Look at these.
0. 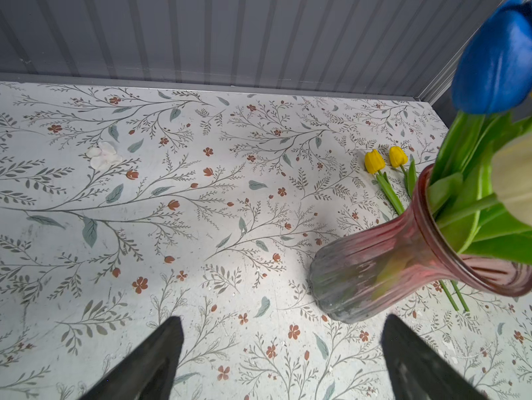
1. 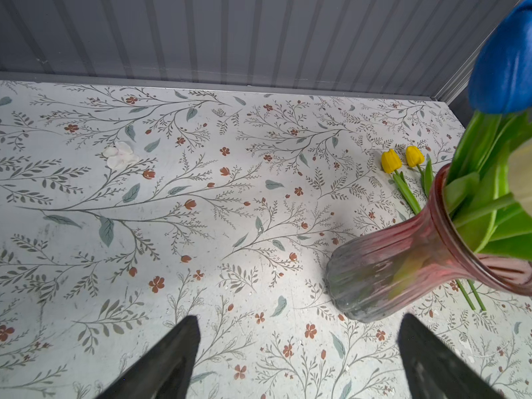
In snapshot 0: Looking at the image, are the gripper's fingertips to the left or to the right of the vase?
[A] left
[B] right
A
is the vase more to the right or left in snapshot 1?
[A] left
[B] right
B
